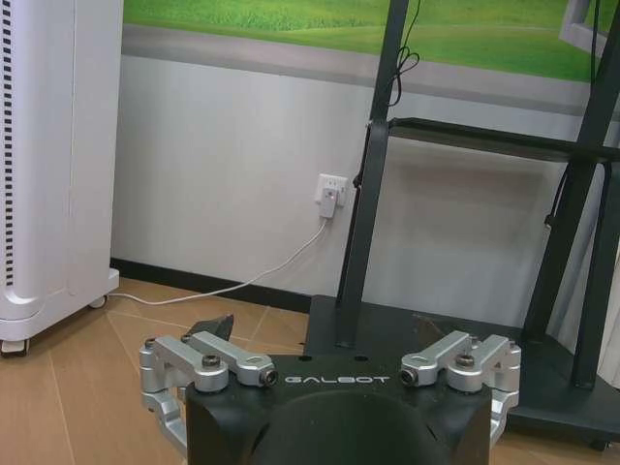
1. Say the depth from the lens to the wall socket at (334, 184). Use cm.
The wall socket at (334, 184) sits about 111.4cm away.
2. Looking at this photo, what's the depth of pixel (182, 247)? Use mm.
It's 1217mm away.
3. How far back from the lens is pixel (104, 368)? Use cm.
77.9cm, roughly.
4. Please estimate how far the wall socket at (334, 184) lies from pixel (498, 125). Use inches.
Somewhere around 18.7in.
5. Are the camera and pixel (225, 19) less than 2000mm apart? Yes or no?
Yes
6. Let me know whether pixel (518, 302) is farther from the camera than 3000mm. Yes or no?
No
